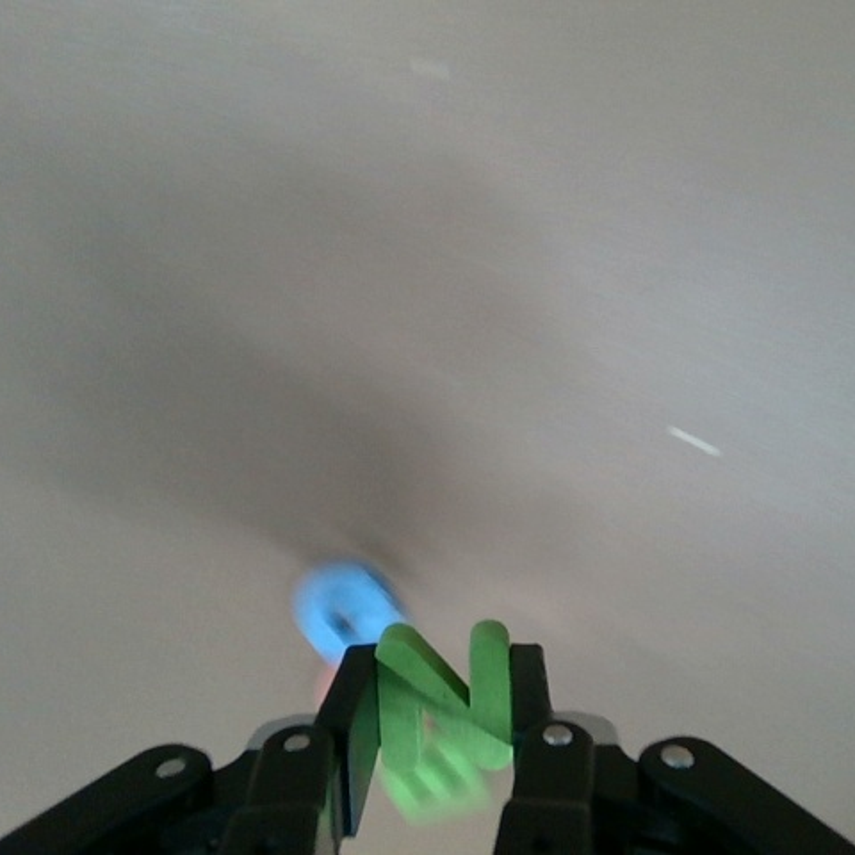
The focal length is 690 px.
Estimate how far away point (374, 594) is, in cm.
22.1
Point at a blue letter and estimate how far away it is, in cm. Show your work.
Location: (342, 608)
Opposite edges: (301, 634), (383, 579)
Size in pixels = sqrt((383 - 301)^2 + (634 - 579)^2) = 99 px
Physical size: about 3.3 cm
Distance = focal length * physical size / size in pixels = 690 * 3.3 / 99 = 23.0 cm
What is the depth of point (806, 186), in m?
0.195
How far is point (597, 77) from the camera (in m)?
0.190
